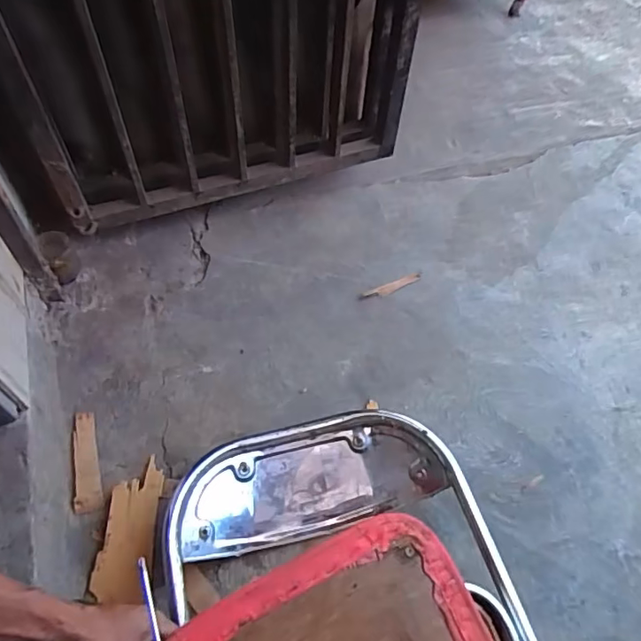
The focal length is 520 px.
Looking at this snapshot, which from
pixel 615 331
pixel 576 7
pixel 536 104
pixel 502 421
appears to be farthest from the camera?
pixel 576 7

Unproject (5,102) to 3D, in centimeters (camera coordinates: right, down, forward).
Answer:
(-46.5, -32.2, 74.4)

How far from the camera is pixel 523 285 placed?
41.08 inches

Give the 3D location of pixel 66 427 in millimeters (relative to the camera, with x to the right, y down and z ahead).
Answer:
(-391, 164, 791)

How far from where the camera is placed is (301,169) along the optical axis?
105.5cm

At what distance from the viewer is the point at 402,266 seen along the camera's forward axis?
105.3cm

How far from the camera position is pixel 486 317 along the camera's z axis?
0.995 metres

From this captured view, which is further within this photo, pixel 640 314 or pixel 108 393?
pixel 640 314

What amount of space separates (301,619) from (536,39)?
1712 millimetres

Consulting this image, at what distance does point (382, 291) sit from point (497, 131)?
62.8cm

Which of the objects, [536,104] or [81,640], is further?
[536,104]

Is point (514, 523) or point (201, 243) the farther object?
point (201, 243)

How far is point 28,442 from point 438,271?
2.533 ft

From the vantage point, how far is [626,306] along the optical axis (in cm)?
104.1

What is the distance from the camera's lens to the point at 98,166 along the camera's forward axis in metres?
0.969

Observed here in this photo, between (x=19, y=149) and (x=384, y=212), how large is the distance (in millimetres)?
706

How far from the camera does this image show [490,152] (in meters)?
1.280

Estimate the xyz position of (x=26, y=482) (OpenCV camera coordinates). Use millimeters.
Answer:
(-360, 197, 627)

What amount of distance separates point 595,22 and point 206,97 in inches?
54.14

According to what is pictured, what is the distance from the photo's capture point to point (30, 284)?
2.693 feet

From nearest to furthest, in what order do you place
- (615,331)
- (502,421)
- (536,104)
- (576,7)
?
(502,421) → (615,331) → (536,104) → (576,7)

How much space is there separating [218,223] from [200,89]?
332 millimetres

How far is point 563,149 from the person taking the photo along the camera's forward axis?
1314 millimetres
